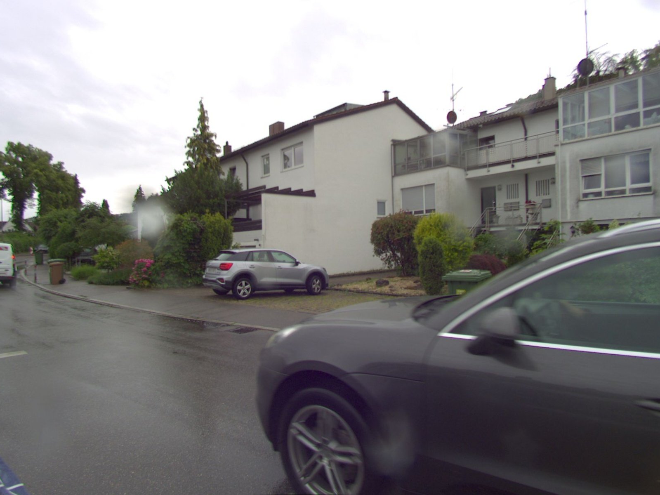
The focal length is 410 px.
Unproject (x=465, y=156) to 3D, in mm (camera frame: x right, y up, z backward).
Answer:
(7260, 4727, -22493)

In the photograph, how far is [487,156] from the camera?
916 inches

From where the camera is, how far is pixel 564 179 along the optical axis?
17.5 m

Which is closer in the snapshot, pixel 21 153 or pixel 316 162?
pixel 316 162

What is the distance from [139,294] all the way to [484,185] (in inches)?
733

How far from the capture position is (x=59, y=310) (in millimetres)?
10283

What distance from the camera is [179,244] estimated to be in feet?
49.8

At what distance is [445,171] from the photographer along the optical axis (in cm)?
2169

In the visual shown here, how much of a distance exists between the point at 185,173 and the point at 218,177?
6.59ft

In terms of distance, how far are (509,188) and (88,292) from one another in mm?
20457

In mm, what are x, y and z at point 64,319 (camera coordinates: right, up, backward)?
(-6023, -1572, -9016)

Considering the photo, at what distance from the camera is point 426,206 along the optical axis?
2268 cm

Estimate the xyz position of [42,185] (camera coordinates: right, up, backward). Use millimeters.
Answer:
(-50044, 10422, -69035)

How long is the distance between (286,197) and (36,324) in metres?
12.2

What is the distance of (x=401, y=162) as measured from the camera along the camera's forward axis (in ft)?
81.6

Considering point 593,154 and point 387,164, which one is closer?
point 593,154

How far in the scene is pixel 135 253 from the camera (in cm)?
1787

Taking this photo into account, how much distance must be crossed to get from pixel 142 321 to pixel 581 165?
59.1 feet

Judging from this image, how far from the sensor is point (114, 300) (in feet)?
39.6

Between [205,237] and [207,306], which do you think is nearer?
[207,306]

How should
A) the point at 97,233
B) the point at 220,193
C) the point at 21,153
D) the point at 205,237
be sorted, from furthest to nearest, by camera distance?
the point at 21,153, the point at 97,233, the point at 220,193, the point at 205,237

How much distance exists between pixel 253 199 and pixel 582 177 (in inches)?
593

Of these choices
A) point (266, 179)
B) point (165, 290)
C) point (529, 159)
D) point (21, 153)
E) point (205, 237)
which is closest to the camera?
point (165, 290)
